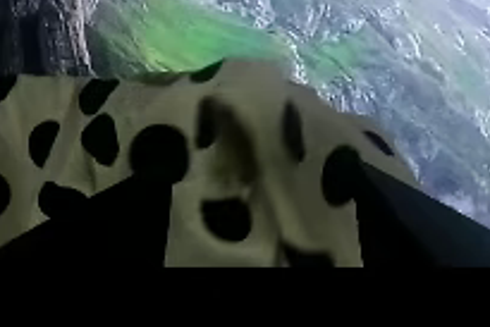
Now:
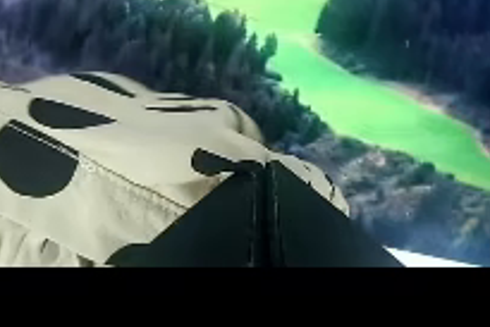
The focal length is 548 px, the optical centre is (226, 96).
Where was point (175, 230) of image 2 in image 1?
on the gripper
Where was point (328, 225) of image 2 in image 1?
on the gripper
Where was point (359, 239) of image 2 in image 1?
on the gripper
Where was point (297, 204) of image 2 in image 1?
on the gripper
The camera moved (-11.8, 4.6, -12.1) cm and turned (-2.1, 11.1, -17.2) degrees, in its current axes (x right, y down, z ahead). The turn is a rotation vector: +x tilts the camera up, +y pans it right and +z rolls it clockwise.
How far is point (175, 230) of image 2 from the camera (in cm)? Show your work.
In image 1: it moves with the camera, so can't triangulate
Depth by eye ≈ 11.7 cm
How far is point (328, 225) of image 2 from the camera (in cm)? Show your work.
In image 1: it moves with the camera, so can't triangulate
Depth by eye ≈ 12.0 cm
